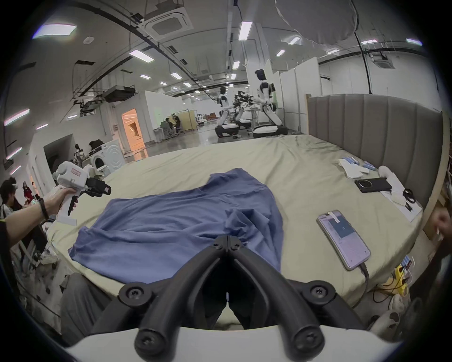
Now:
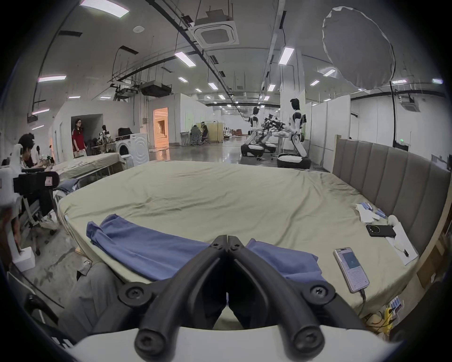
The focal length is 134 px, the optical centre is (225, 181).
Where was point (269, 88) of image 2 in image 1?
[234, 65]
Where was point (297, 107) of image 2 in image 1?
[263, 77]
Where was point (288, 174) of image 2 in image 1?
[259, 143]
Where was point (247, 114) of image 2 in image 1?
[217, 96]
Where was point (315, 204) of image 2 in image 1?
[290, 167]
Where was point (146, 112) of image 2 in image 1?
[114, 119]
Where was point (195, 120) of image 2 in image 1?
[165, 113]
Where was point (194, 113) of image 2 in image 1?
[163, 107]
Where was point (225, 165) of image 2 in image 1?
[193, 149]
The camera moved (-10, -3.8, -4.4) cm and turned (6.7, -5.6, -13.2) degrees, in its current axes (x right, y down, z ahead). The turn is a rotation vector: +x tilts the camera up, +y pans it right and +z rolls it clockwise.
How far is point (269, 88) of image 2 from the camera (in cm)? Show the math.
In image 1: (234, 65)
Lens distortion: too large to triangulate
Depth by eye: about 608.6 cm
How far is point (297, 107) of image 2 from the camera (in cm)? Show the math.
In image 1: (263, 77)
Lens distortion: too large to triangulate
Depth by eye: about 218.4 cm
